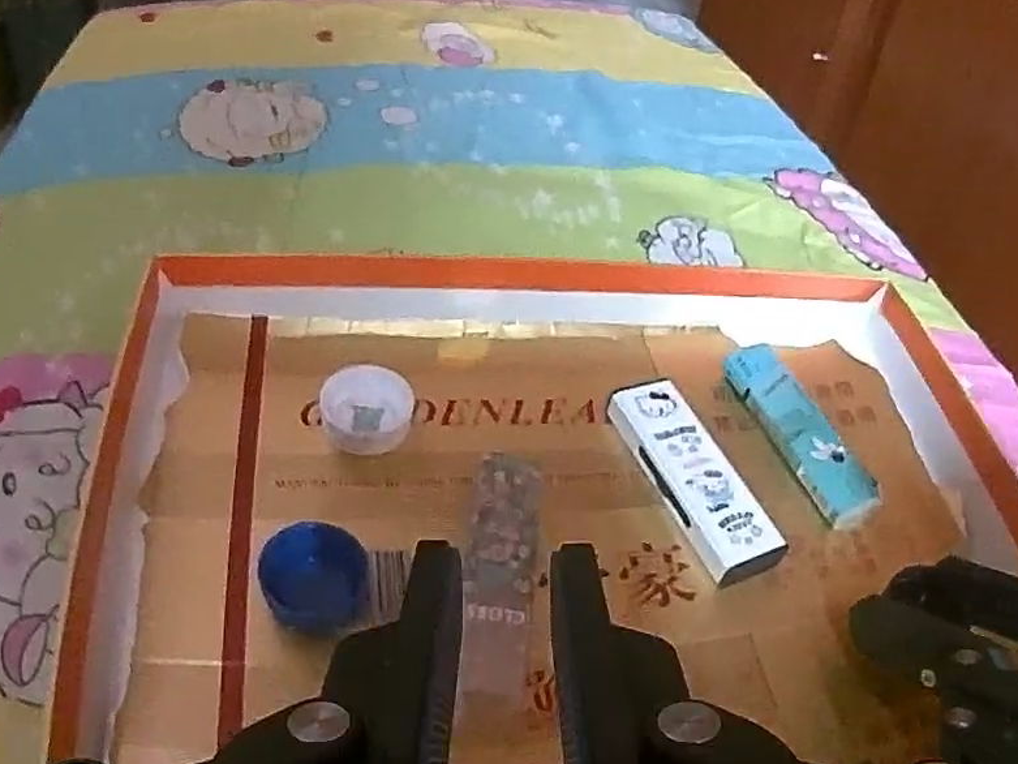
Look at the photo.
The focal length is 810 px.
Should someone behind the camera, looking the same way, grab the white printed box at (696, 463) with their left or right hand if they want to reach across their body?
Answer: left
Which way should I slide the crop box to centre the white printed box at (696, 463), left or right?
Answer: right
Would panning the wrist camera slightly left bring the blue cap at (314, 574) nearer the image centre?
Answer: yes
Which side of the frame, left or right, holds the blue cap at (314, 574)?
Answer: left
